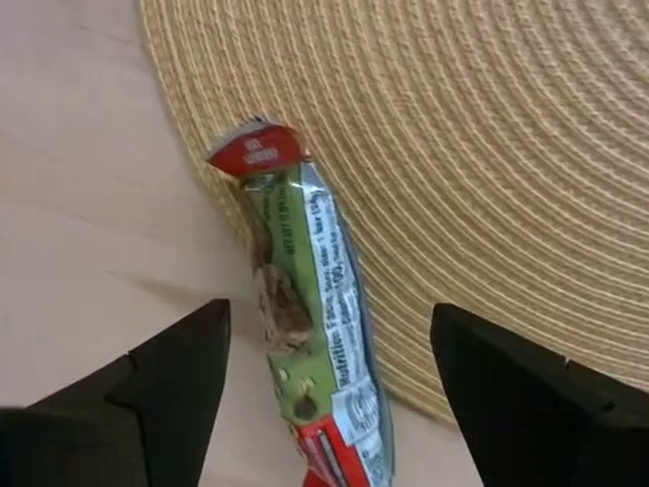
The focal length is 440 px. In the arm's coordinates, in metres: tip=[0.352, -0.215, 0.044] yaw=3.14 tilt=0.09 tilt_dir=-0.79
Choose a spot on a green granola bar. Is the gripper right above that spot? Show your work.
Green granola bar: at (310, 325)
Going straight down, the gripper lands at: (338, 304)
Gap right in the picture ≈ -0.007 m
Gap up in the picture ≈ -0.006 m
Picture right, in the arm's axes = (cos(yaw), sin(yaw)) = (cos(3.14), sin(3.14)) = (-1.000, 0.002)
Picture up, in the arm's axes = (-sin(yaw), cos(yaw)) = (-0.002, -1.000)
Move = gap right × picture right + gap up × picture up = -0.007 × (-1.000, 0.002) + (-0.006) × (-0.002, -1.000) = (0.007, 0.006) m
Target = tip + move = (0.352, -0.215) + (0.007, 0.006) = (0.359, -0.209) m
Distance to move = √(0.007² + 0.006²) = 0.009 m
Lined up (within 0.02 m)? 0.009 < 0.02, so yes
